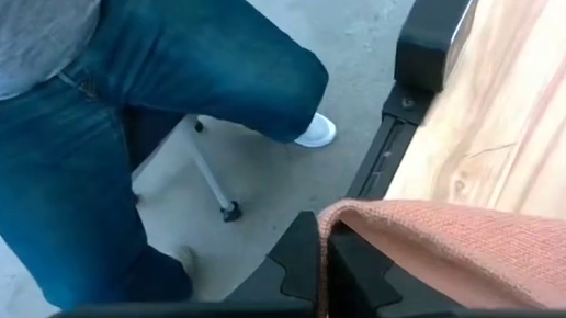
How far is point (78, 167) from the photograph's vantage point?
1.802 ft

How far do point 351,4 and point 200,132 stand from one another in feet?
2.21

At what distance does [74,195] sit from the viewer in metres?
0.55

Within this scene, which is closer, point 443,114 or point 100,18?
point 443,114

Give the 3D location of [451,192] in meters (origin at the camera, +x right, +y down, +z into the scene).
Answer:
(0.093, 0.018, 0.194)

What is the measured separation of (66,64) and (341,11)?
93.6 cm

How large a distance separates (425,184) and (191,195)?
3.418 ft

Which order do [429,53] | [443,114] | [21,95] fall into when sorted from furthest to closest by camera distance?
[21,95] > [443,114] > [429,53]

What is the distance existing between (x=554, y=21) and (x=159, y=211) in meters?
1.15

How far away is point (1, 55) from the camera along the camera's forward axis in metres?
0.46

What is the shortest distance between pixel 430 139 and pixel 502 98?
4.7cm

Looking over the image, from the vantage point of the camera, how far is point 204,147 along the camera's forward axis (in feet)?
3.95

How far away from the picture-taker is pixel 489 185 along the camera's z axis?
0.19 metres

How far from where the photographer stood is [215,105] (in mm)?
618

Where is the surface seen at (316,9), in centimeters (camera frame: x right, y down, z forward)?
(11.7, -52.0, 124.7)

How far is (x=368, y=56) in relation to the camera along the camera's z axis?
1.13 m

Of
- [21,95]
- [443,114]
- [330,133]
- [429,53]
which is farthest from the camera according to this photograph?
[330,133]

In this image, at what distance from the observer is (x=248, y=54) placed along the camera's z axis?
22.91 inches

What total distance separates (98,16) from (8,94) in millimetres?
170

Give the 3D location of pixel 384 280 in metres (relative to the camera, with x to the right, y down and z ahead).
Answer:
(0.019, 0.023, 0.066)

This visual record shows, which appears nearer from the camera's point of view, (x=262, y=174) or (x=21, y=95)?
(x=21, y=95)

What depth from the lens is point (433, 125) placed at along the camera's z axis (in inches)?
8.16

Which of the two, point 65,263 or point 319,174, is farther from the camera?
point 319,174
